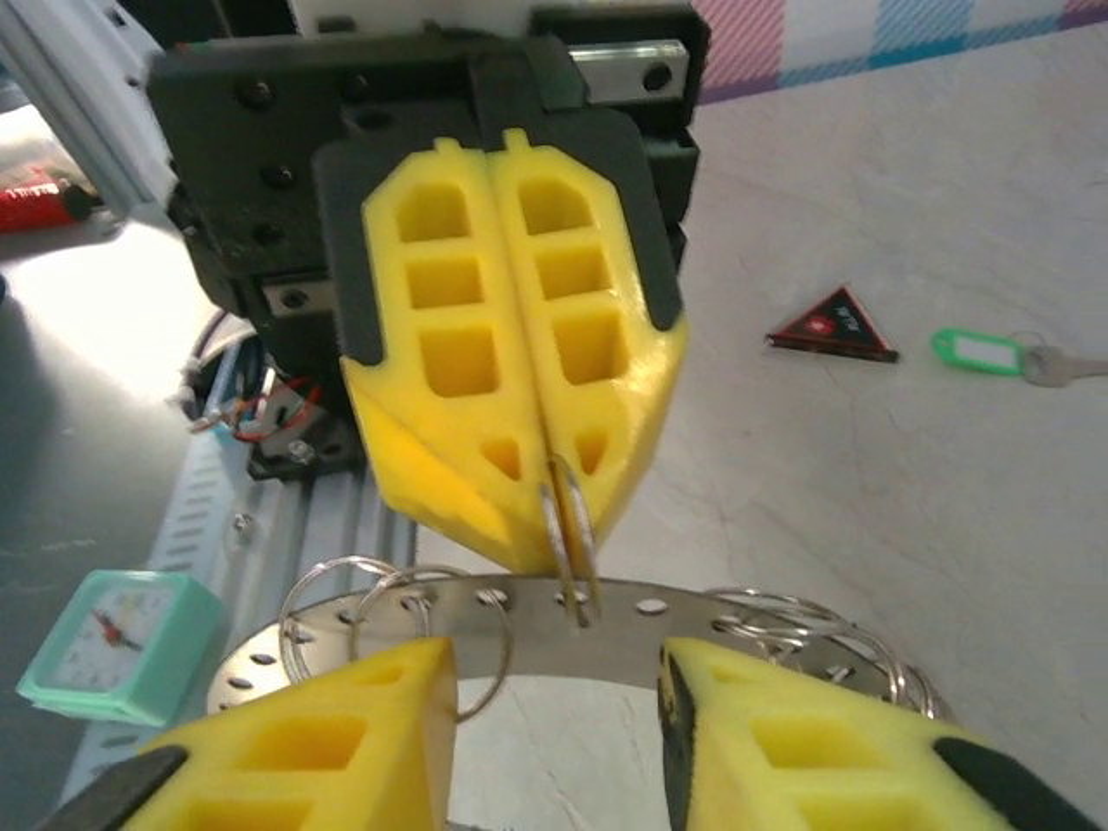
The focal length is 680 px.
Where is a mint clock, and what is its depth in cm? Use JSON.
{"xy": [113, 650], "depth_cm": 29.9}
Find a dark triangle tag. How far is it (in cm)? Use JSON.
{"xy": [835, 324], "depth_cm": 38.3}
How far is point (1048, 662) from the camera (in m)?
0.256
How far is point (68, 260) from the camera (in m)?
0.610
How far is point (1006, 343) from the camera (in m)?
0.355
